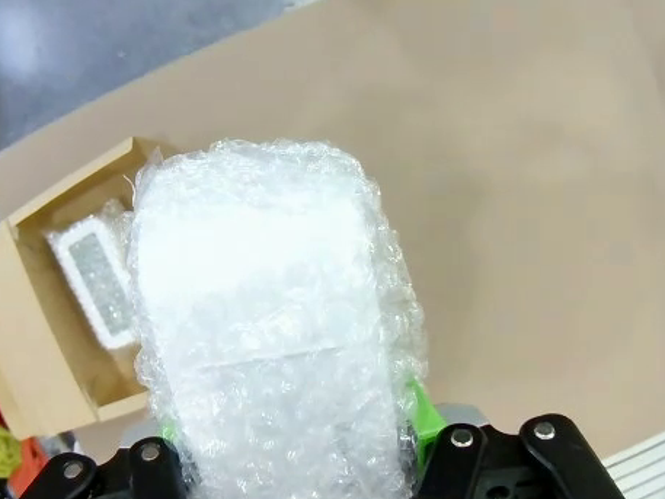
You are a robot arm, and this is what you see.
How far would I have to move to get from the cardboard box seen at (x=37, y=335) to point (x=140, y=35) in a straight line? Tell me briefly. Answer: 123.9 cm
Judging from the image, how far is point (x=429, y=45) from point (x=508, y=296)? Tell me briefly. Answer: Roughly 27.1 cm.
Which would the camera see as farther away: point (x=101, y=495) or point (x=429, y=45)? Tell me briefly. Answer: Point (x=429, y=45).
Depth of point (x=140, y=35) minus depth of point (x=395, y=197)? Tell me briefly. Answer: About 92.4 cm further away.
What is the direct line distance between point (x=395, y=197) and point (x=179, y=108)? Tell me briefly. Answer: Just about 25.2 cm.
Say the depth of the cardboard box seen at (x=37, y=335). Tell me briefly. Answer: Somewhere near 51.3 cm.
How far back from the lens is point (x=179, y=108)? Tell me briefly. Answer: Looks like 54.9 cm.
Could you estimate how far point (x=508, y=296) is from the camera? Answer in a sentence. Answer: Point (x=508, y=296) sits about 53.4 cm away.
